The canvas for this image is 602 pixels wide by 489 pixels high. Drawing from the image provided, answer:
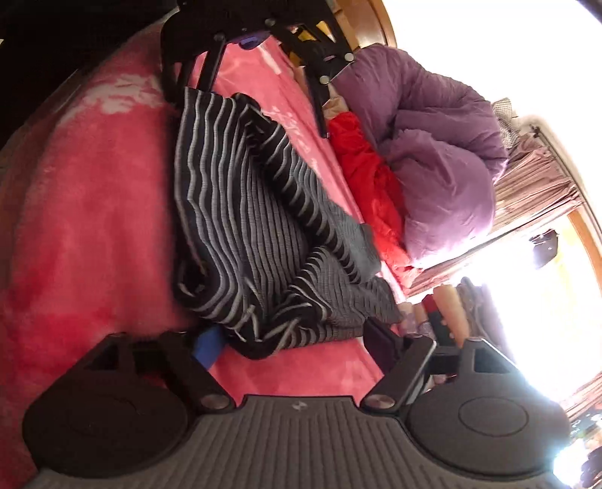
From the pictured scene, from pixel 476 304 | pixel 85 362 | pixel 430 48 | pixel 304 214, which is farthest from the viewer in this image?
pixel 430 48

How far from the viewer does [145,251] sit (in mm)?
113

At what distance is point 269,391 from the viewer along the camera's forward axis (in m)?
0.153

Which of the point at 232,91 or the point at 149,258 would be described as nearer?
the point at 149,258

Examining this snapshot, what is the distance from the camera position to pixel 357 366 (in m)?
0.284

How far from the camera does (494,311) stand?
1.486 feet

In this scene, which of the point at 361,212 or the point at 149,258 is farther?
the point at 361,212

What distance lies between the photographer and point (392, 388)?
62 millimetres

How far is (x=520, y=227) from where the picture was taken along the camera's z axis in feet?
5.914

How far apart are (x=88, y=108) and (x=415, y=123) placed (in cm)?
94.5

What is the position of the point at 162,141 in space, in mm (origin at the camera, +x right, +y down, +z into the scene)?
(-83, -67, 147)

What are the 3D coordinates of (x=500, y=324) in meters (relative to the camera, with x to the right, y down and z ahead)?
(0.397, 0.142, 0.437)

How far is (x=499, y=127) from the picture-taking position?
2.306 ft

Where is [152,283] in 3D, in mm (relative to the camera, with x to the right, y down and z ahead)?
(-65, 13, 111)

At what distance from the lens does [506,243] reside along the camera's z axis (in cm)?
187.7

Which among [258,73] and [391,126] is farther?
[391,126]

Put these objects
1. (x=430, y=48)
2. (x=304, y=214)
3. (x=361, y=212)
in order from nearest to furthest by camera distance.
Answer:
(x=304, y=214)
(x=361, y=212)
(x=430, y=48)

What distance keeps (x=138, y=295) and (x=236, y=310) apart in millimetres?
47

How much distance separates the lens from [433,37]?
120.3 cm

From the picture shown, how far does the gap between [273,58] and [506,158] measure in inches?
30.97

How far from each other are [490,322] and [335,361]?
404 millimetres

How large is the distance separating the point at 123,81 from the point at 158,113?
3.5 centimetres

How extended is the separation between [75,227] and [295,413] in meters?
0.103
